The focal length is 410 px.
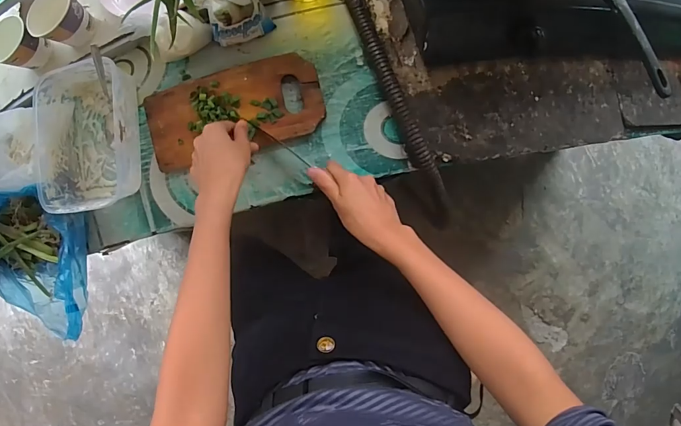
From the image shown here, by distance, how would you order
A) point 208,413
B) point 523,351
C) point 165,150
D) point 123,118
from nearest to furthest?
1. point 208,413
2. point 523,351
3. point 123,118
4. point 165,150

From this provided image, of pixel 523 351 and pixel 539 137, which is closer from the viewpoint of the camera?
pixel 523 351

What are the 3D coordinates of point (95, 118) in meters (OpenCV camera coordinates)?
(-0.349, -0.153, 0.508)

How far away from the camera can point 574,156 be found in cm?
144.4

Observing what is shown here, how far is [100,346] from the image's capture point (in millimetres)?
1406

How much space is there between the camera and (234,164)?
403mm

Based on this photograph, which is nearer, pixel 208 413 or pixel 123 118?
pixel 208 413

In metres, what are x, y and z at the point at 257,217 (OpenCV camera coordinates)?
(-0.290, 0.014, 1.411)

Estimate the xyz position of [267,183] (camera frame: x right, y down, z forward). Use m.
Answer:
(-0.097, -0.040, 0.535)

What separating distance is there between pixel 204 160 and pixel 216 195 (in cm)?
5.4

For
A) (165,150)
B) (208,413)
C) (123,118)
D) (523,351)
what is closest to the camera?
(208,413)

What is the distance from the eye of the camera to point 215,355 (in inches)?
12.67

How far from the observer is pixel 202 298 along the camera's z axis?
0.333 metres

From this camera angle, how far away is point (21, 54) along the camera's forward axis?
1.291ft

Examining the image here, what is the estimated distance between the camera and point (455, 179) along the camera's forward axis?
1418mm

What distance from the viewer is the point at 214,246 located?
1.177 feet

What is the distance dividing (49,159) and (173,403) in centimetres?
39.5

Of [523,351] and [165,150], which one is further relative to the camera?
[165,150]

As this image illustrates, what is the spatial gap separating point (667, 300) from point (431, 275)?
7.260ft

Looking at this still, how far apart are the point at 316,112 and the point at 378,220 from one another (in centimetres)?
16.9

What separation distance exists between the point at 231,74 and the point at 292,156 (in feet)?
0.453

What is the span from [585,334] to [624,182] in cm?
70.4

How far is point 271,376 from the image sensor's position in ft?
1.242
